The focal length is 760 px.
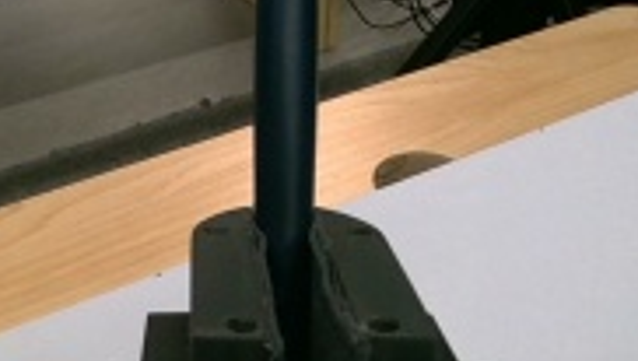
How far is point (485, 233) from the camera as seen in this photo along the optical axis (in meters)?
0.32

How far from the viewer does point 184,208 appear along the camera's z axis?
1.155 feet

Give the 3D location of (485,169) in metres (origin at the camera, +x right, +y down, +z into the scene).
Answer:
(0.072, -0.004, 0.354)

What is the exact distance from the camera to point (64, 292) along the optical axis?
0.30 meters

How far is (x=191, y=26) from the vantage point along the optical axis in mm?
1757

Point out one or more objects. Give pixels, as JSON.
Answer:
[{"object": "dark blue handle", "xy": [285, 75]}]

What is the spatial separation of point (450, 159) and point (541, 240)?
0.08 m

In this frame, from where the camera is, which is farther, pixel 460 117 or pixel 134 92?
pixel 134 92

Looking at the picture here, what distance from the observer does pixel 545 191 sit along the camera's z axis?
34.5 cm

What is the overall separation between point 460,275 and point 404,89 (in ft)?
0.56

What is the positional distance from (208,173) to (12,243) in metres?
0.10

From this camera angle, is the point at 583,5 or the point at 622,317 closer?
the point at 622,317

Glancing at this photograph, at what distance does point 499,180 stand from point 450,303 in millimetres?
81

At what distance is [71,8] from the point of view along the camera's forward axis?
1814 mm

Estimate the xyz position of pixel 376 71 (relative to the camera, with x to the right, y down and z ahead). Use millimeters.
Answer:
(114, -226, 1655)

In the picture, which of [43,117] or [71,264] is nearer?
[71,264]

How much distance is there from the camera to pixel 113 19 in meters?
1.78

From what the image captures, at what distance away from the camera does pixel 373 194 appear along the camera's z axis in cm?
33.5
